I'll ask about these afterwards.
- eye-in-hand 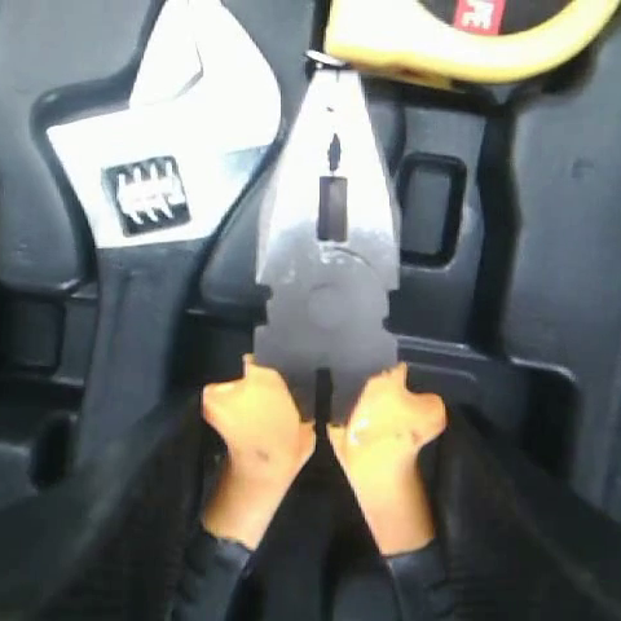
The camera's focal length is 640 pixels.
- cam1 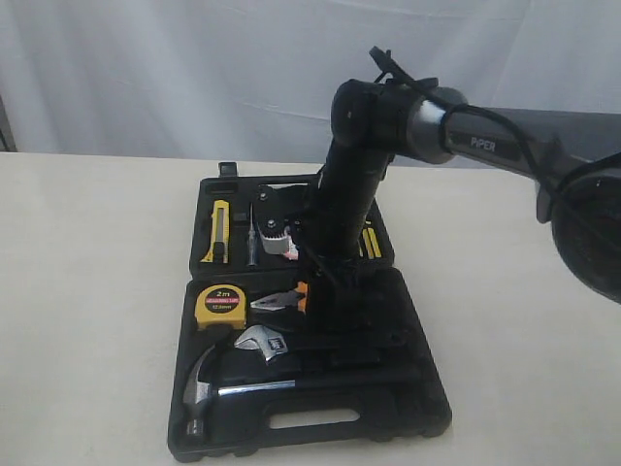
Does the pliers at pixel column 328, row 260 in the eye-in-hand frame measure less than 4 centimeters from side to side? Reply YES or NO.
YES
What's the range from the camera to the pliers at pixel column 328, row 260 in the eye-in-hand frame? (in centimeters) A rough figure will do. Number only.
11
